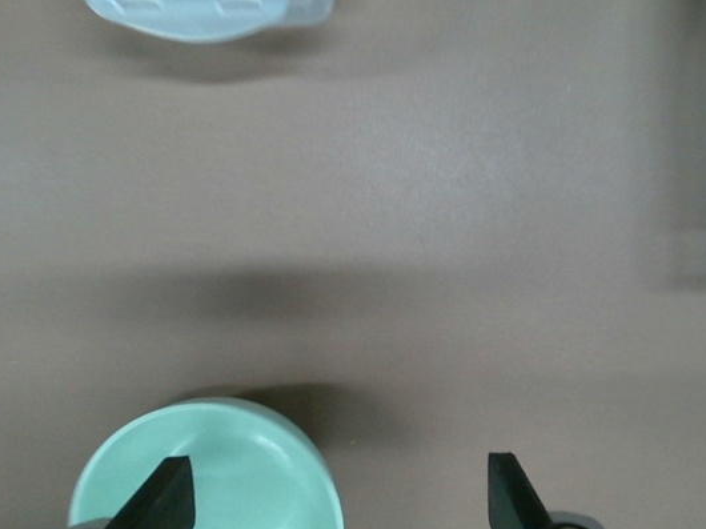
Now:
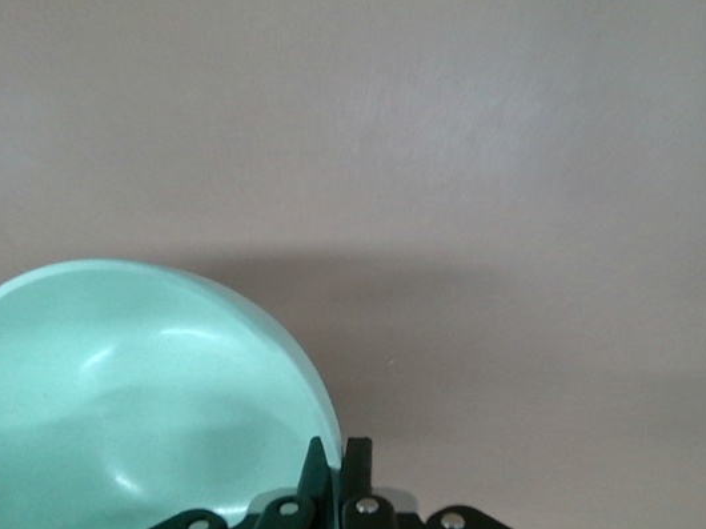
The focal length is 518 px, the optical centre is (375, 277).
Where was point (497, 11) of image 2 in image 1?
[439, 130]
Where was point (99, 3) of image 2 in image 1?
[81, 125]
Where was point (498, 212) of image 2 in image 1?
[446, 307]
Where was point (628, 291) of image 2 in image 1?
[566, 376]
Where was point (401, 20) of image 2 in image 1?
[354, 139]
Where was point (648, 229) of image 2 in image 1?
[581, 321]
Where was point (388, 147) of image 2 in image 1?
[344, 250]
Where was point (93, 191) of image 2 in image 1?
[74, 290]
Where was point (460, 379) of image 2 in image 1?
[414, 458]
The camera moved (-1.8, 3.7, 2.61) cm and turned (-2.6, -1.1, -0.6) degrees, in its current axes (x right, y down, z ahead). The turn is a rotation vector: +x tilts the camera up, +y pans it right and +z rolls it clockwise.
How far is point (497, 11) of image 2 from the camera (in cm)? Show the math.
In image 1: (439, 130)
Lens distortion: small
With the camera's turn undone = (439, 130) rotated by (2.6, 1.1, 0.6) degrees = (452, 105)
Disparity in y = 105 - 11 = 94 px
Pixels from centre = 105 - 277 = -172 px
Depth = (focal length * move down - pixels from centre * move ahead) / disparity = (518 * 3.7 - (-172) * 2.61) / 94 = (1916.6 - (-448.92)) / 94 = 2365.52 / 94 = 25.2 cm
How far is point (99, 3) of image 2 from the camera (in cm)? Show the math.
In image 1: (81, 125)
Lens distortion: small
With the camera's turn undone = (81, 125) rotated by (2.6, 1.1, 0.6) degrees = (92, 98)
Disparity in y = 98 - 3 = 95 px
Pixels from centre = 98 - 277 = -179 px
Depth = (focal length * move down - pixels from centre * move ahead) / disparity = (518 * 3.7 - (-179) * 2.61) / 95 = (1916.6 - (-467.19)) / 95 = 2383.79 / 95 = 25.1 cm
